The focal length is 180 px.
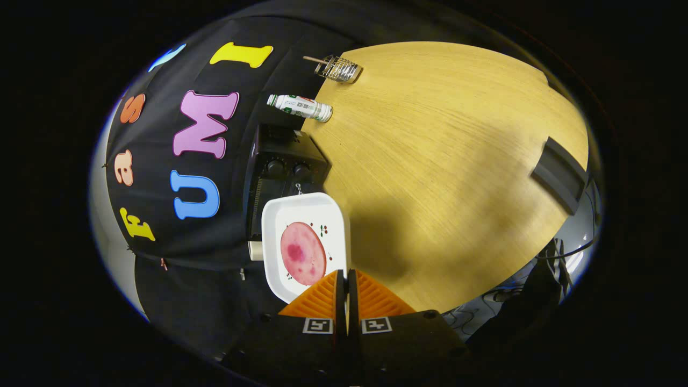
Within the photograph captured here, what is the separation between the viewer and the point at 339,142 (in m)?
0.429

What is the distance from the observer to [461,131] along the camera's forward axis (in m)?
0.190

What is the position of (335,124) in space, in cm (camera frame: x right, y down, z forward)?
(-3.8, -24.1, 44.7)

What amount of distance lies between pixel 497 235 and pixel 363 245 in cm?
25.5

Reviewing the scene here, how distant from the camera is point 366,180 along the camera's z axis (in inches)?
13.79

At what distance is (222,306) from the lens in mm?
688

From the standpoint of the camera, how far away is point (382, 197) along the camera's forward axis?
0.315 metres

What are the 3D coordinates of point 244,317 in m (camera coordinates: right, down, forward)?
(-0.661, 0.852, 0.715)

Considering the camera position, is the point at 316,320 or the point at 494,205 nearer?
the point at 316,320

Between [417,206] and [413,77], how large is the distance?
0.275 m

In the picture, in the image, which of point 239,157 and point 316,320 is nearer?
point 316,320

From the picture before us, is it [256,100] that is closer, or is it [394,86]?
[394,86]

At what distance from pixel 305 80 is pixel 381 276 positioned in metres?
0.888

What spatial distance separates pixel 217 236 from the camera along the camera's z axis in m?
0.889

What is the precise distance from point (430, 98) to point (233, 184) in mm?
921

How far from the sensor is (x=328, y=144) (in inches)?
18.52

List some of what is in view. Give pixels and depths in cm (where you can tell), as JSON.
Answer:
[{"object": "black cloth wall", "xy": [160, 177]}, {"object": "white bottle", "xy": [299, 107], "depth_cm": 40.0}, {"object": "wire rack", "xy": [338, 69]}, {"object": "black toaster oven", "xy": [279, 166], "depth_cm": 34.9}, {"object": "wooden desk", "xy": [441, 160], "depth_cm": 22.3}, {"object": "white plate", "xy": [332, 215]}]

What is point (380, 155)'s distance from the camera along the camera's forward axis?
31.9cm
